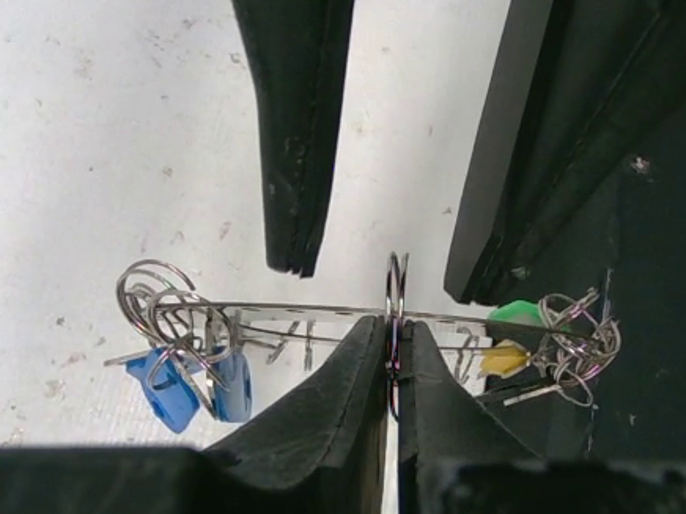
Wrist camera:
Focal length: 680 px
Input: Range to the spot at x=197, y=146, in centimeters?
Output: About 39 cm.
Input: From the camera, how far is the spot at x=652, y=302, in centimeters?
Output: Somewhere near 39 cm.
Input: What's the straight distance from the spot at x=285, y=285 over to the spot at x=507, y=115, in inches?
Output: 11 in
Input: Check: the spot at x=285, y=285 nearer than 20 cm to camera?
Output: No.
